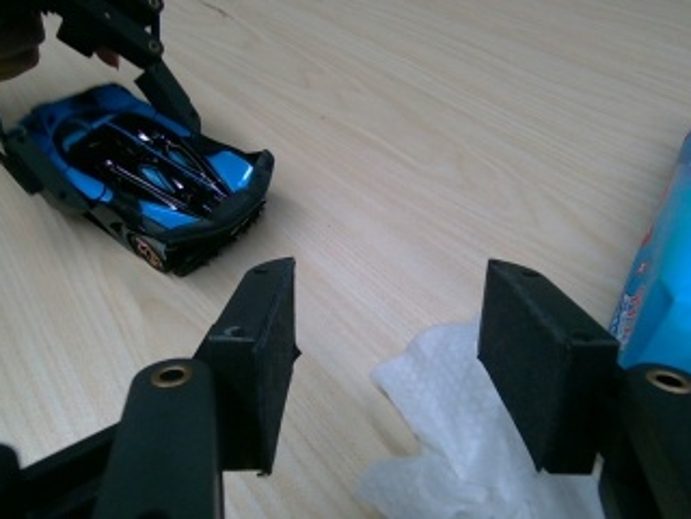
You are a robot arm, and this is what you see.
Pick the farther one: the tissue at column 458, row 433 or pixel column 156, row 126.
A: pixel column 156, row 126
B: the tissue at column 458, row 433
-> A
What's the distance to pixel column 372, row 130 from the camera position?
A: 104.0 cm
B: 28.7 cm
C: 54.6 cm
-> B
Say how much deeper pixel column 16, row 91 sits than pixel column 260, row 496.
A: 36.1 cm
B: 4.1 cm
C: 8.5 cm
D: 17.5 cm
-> D
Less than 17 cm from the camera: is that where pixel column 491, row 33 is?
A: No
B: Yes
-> A
